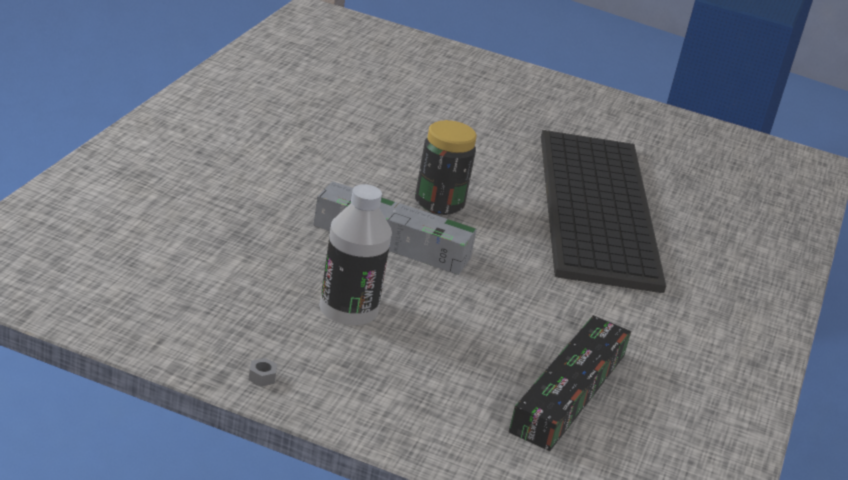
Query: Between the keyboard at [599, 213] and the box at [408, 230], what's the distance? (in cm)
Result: 28 centimetres
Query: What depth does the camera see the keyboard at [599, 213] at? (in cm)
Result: 173 centimetres
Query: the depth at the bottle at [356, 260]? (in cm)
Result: 143 centimetres
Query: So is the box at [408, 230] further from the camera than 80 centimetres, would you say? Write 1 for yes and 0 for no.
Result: 1
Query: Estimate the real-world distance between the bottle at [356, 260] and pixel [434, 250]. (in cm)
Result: 18 centimetres
